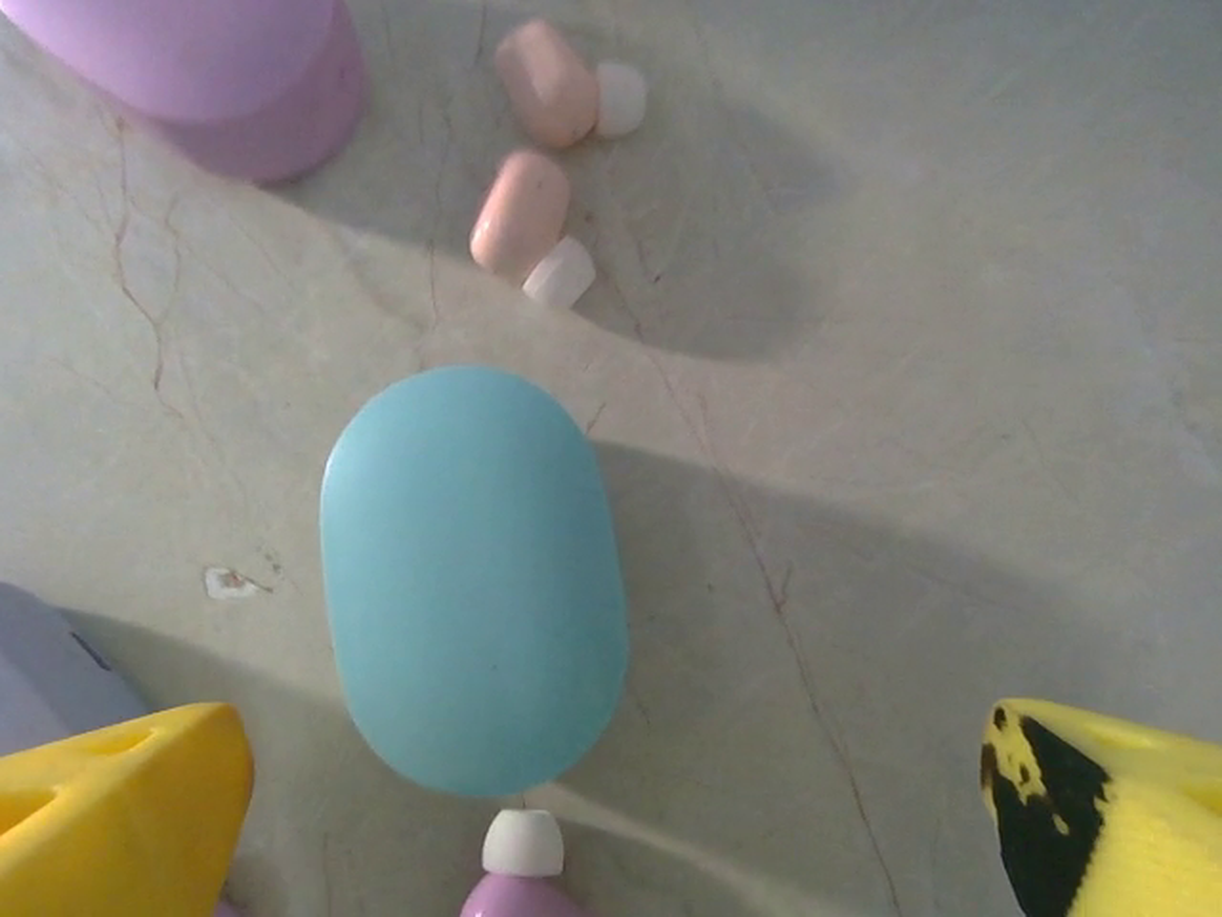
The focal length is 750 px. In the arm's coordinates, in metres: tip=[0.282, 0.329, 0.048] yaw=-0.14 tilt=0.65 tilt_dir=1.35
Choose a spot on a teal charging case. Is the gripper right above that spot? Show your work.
Teal charging case: at (472, 572)
Spot straight below the gripper: (611, 735)
Offset right in the picture ≈ -0.017 m
Offset up in the picture ≈ 0.021 m
Picture right, in the arm's axes = (cos(yaw), sin(yaw)) = (cos(-0.14), sin(-0.14)) = (0.990, -0.140)
Picture up, in the arm's axes = (-sin(yaw), cos(yaw)) = (0.140, 0.990)
Move = offset right × picture right + offset up × picture up = -0.017 × (0.990, -0.140) + 0.021 × (0.140, 0.990) = (-0.014, 0.023) m
New position = tip + move = (0.282, 0.329) + (-0.014, 0.023) = (0.268, 0.352) m
Distance to move = √((-0.014)² + 0.023²) = 0.027 m
Lined up (within 0.02 m)? 0.027 ≥ 0.02, so no
